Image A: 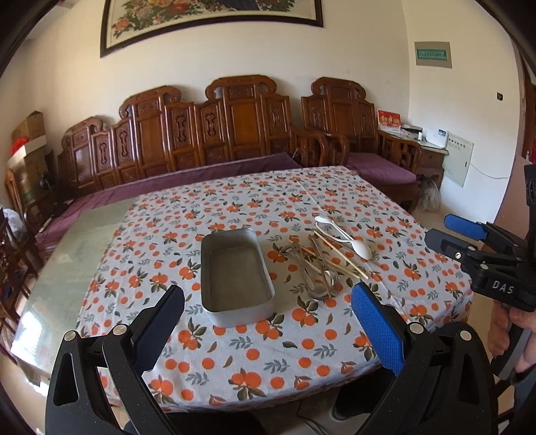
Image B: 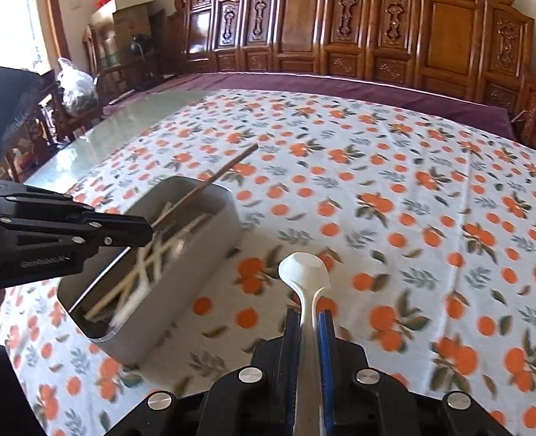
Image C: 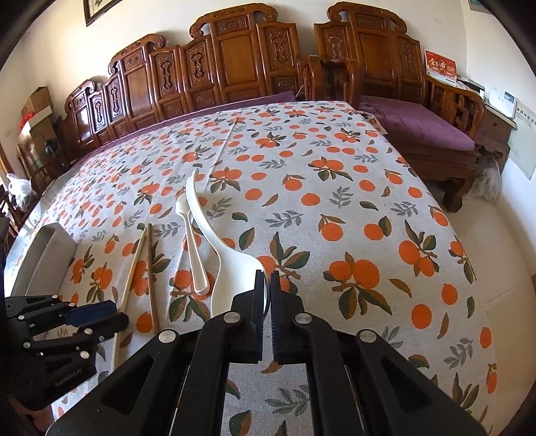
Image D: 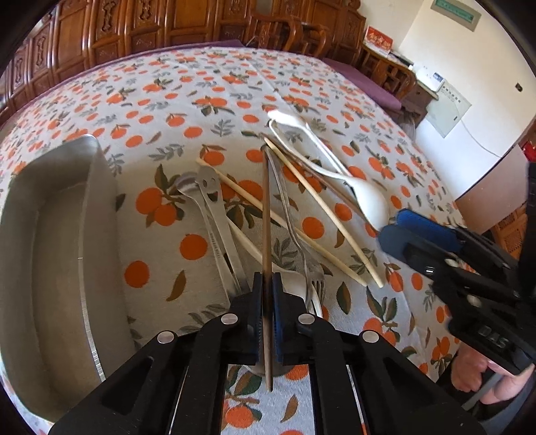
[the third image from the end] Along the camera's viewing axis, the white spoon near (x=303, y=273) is 15.2 cm out.
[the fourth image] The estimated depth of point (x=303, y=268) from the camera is 15.8 cm.
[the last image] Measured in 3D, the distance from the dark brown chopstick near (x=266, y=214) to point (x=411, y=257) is 10.5 cm.
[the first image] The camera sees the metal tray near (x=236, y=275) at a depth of 42.4 cm.
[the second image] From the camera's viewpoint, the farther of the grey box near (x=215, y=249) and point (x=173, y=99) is point (x=173, y=99).
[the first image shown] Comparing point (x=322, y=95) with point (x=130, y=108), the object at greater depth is point (x=322, y=95).
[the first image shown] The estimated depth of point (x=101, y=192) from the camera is 120.6 cm.
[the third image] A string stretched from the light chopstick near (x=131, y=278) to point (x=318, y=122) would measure 41.7 cm.
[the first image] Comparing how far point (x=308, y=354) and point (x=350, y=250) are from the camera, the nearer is point (x=308, y=354).
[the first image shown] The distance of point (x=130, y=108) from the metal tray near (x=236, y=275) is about 156.0 cm.
